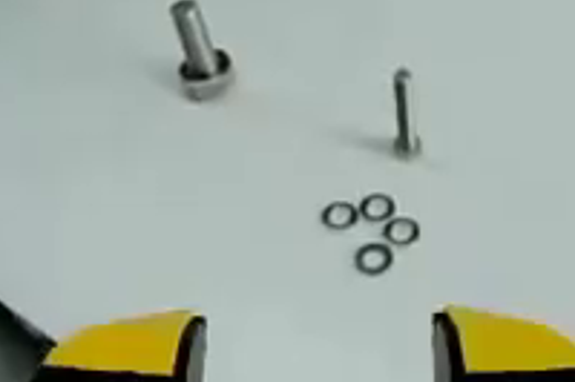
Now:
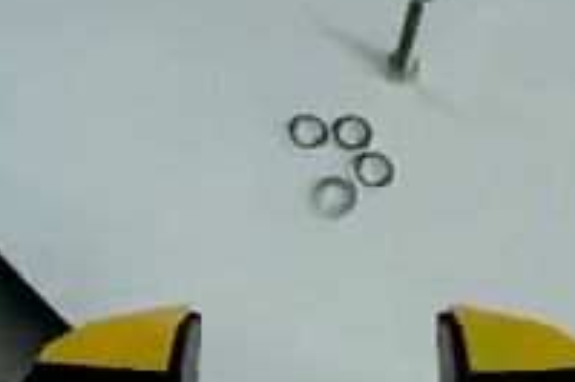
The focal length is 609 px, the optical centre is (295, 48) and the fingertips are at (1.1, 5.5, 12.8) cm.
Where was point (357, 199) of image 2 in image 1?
[393, 257]
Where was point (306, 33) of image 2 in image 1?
[320, 140]
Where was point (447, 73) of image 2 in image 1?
[449, 144]
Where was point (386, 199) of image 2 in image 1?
[418, 252]
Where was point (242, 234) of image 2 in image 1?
[300, 305]
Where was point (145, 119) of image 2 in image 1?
[198, 235]
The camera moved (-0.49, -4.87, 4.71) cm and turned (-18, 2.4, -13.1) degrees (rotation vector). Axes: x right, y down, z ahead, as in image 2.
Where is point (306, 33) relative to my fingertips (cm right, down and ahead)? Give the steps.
In image 1: (320, 140)
Lens distortion: small
Without the rotation = (320, 140) rotated by (18, -2.4, 13.1) degrees = (295, -51)
Parallax in y = -51 - 33 = -84 px
Pixels from centre = -51 - 48 = -99 px
Depth = (focal length · move down - pixels from centre · move ahead) / parallax = (609 · (-4.87) - (-99) · 4.71) / (-84) = (-2965.83 - (-466.29)) / (-84) = -2499.54 / (-84) = 29.8 cm
Right of the camera = (x - centre x) · depth / focal length = (306 - 295) · 29.8 / 609 = 0.5 cm
Down from the camera = (y - centre y) · depth / focal length = (33 - 48) · 29.8 / 609 = -0.7 cm
Offset = (right, down, depth) - fingertips = (0.5, -0.7, 29.8) - (1.1, 5.5, 12.8) = (-0.6, -6.2, 17.0) cm
Would the fingertips close on that exact spot? no
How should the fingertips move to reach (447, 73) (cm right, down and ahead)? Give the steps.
In image 1: (449, 144)
Lens distortion: small
Without the rotation = (449, 144) rotated by (18, -2.4, 13.1) degrees = (417, -18)
Parallax in y = -18 - 73 = -91 px
Pixels from centre = -18 - 48 = -66 px
Depth = (focal length · move down - pixels from centre · move ahead) / parallax = (609 · (-4.87) - (-66) · 4.71) / (-91) = (-2965.83 - (-310.86)) / (-91) = -2654.97 / (-91) = 29.2 cm
Right of the camera = (x - centre x) · depth / focal length = (447 - 295) · 29.2 / 609 = 7.3 cm
Down from the camera = (y - centre y) · depth / focal length = (73 - 48) · 29.2 / 609 = 1.2 cm
Offset = (right, down, depth) - fingertips = (7.3, 1.2, 29.2) - (1.1, 5.5, 12.8) = (6.2, -4.3, 16.4) cm
Would the fingertips close on that exact spot? no
